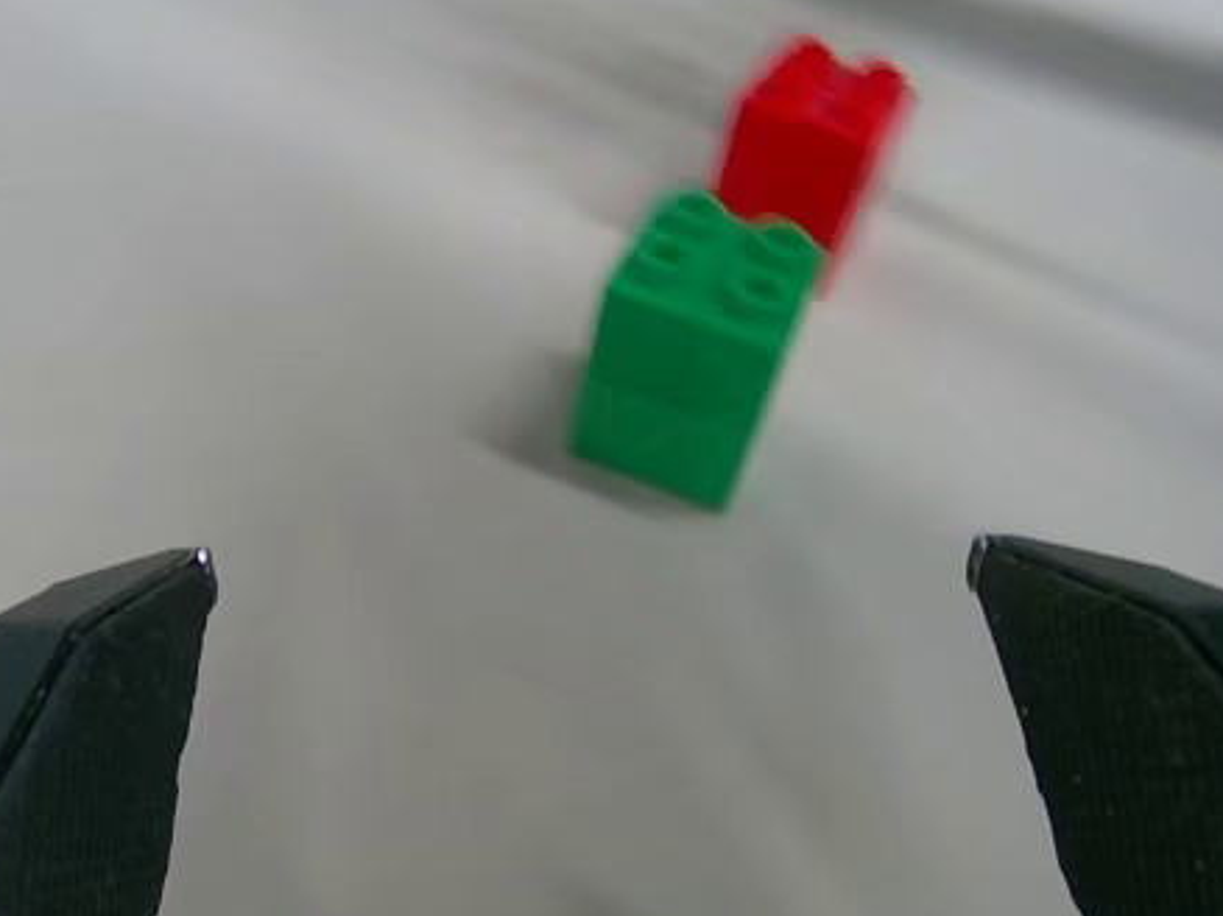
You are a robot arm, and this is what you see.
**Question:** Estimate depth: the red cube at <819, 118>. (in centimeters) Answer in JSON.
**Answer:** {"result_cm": 21}

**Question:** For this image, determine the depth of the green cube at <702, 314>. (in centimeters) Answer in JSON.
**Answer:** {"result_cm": 17}

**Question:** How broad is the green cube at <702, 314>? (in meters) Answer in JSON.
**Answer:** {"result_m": 0.03}

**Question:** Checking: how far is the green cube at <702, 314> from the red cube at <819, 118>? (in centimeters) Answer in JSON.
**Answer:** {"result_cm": 6}

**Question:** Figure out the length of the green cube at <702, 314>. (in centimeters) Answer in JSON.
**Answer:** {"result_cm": 5}

